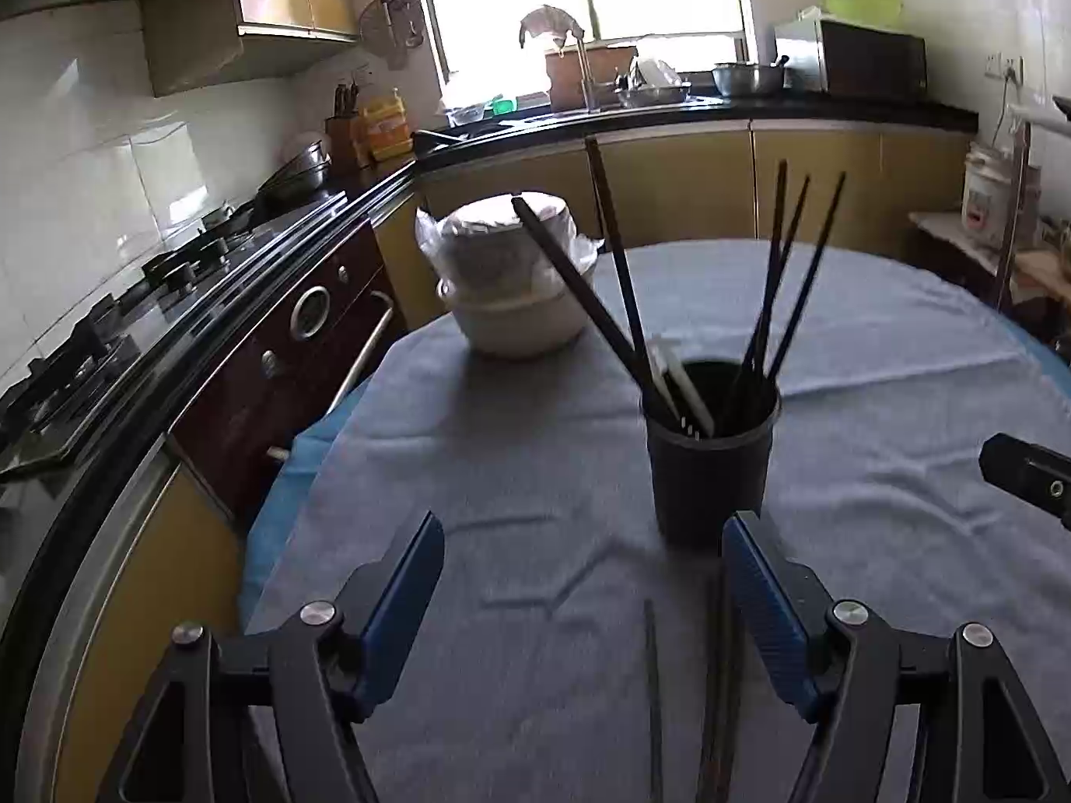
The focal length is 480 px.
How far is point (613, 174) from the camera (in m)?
1.086
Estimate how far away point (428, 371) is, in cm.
53.1
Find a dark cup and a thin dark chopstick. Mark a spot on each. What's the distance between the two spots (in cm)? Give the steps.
Dark cup: at (703, 479), depth ≈ 25.5 cm
Thin dark chopstick: at (638, 367), depth ≈ 26.2 cm
Gap in the image plane ≈ 7.1 cm
Depth gap = 26.2 - 25.5 = 0.7 cm
Total distance = √(gap in the image plane² + depth gap²) = √(7.1² + 0.7²) = 7.1 cm
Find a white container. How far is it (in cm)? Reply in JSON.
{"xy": [530, 325], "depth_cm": 47.6}
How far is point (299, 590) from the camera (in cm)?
30.9
